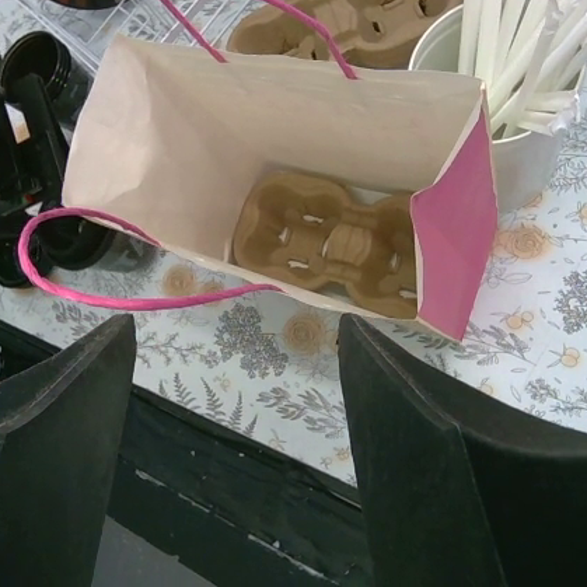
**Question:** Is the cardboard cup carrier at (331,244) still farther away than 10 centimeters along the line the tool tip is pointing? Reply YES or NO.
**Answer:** YES

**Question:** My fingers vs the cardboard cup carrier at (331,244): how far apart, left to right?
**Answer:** 8.0 centimeters right

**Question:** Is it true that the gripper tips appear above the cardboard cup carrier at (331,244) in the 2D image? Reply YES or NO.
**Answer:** NO

